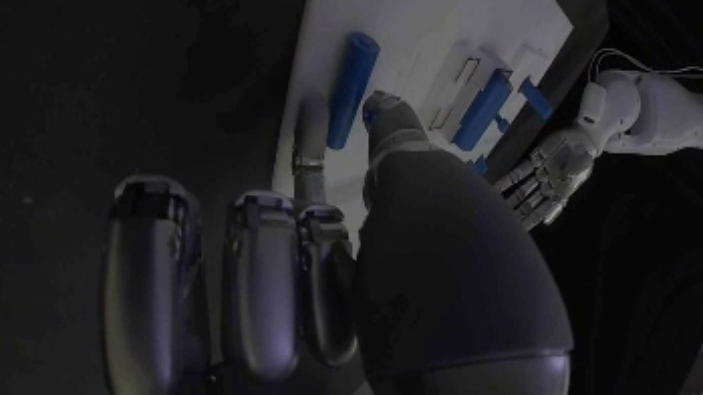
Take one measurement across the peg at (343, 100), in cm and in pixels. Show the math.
True size ~ 5.6 cm
Edges: (328, 148), (366, 35)
Size in pixels = sqrt((366 - 328)**2 + (148 - 35)**2) = 119 px
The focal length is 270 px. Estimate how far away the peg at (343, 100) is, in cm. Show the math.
Depth = focal length * true size / size in pixels = 270 * 5.6 / 119 = 12.7 cm
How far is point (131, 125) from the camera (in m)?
0.088
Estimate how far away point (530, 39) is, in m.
0.235
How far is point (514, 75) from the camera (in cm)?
25.1
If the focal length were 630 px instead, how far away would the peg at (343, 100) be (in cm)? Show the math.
Depth = focal length * true size / size in pixels = 630 * 5.6 / 119 = 29.6 cm
